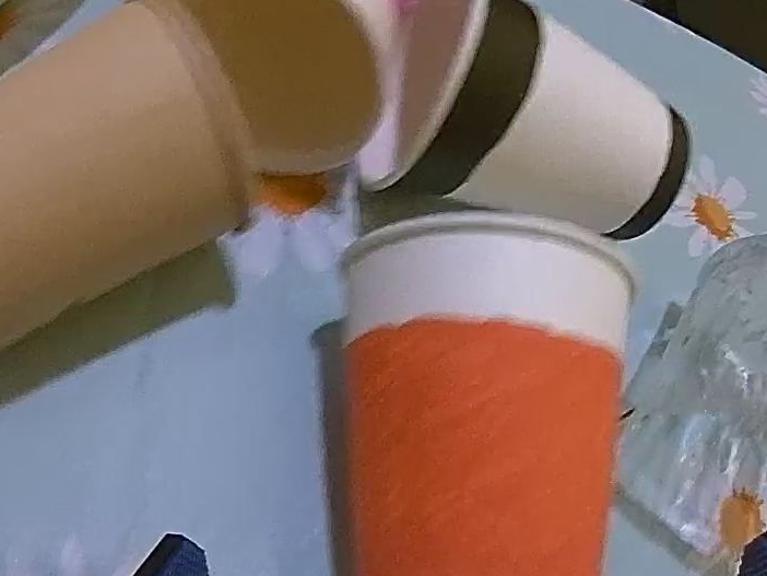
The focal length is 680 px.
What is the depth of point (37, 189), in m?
0.107
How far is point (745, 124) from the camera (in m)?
0.333
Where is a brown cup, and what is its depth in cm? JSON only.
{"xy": [104, 157], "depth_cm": 11.3}
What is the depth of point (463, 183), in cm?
18.4
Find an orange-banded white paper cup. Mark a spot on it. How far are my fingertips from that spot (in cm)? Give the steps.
Where the fingertips would meet: at (477, 527), depth ≈ 13.1 cm
Orange-banded white paper cup: at (486, 326), depth ≈ 13.9 cm
Forward = object depth - fingertip depth = 13.9 - 13.1 = 0.8 cm
Right of the fingertips ≈ 0.2 cm
Down from the fingertips ≈ -4.0 cm
Straight-line distance = sqrt(forward^2 + right^2 + down^2) = sqrt(0.8^2 + 0.2^2 + (-4.0)^2) = 4.1 cm
